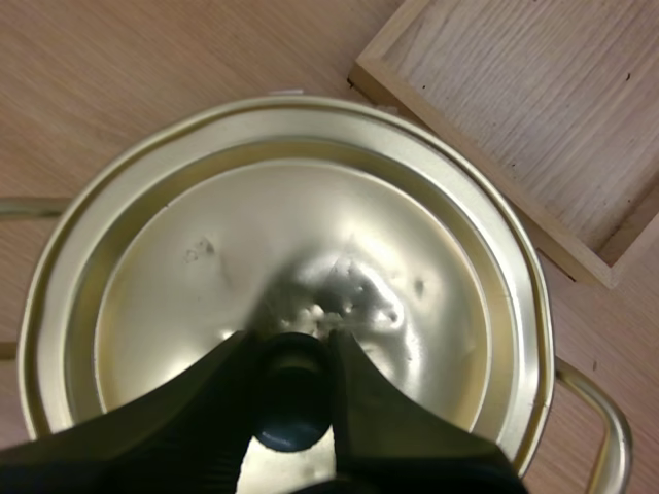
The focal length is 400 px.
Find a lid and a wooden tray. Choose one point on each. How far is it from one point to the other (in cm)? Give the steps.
Lid: at (323, 203), depth ~ 13.3 cm
Wooden tray: at (541, 90), depth ~ 19.3 cm
Difference in the image plane ~ 12.1 cm
Depth difference = 19.3 - 13.3 = 6.0 cm
Total distance = sqrt(difference in the image plane**2 + depth difference**2) = sqrt(12.1**2 + 6.0**2) = 13.5 cm
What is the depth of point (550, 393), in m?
0.138
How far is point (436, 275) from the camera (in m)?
0.138
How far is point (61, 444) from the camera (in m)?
0.063
